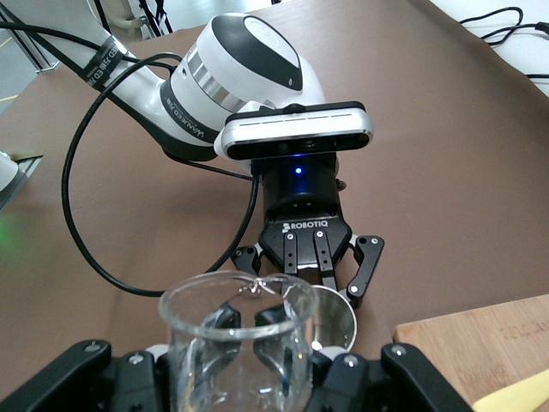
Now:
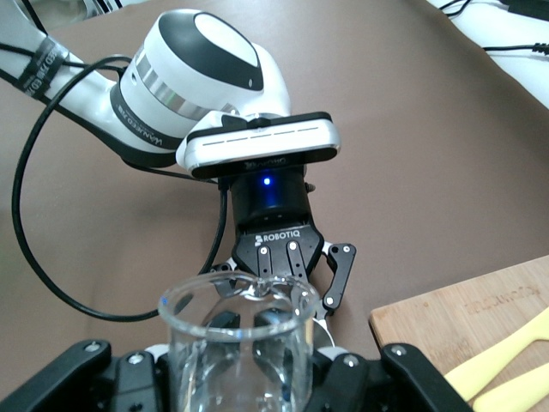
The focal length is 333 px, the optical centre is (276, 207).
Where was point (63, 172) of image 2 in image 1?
[103, 172]
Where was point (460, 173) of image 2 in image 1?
[498, 195]
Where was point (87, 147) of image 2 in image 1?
[129, 151]
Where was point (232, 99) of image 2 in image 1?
[271, 96]
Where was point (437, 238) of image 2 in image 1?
[470, 258]
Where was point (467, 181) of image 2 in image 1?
[505, 203]
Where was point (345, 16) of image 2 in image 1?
[384, 43]
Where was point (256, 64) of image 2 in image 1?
[297, 65]
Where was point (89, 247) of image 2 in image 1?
[120, 242]
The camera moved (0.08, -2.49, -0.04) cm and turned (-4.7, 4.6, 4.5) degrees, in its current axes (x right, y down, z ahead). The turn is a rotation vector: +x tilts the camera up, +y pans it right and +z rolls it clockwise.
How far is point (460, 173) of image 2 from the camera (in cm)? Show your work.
In image 1: (498, 195)
Lens distortion: small
Without the rotation = (498, 195) rotated by (4.7, -4.6, -4.5) degrees = (460, 153)
Shift in y = 153 − 173 = -20 px
Pixels from centre = 153 − 207 = -54 px
Depth = (focal length × move down − pixels from centre × move ahead) / shift = (333 × (-2.49) − (-54) × (-0.04)) / (-20) = (-829.17 − 2.16) / (-20) = -831.33 / (-20) = 41.6 cm
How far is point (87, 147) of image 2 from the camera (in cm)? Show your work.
In image 1: (129, 151)
Lens distortion: small
Without the rotation = (129, 151) rotated by (4.7, -4.6, -4.5) degrees = (88, 133)
Shift in y = 133 − 147 = -14 px
Pixels from centre = 133 − 207 = -74 px
Depth = (focal length × move down − pixels from centre × move ahead) / shift = (333 × (-2.49) − (-74) × (-0.04)) / (-14) = (-829.17 − 2.96) / (-14) = -832.13 / (-14) = 59.4 cm
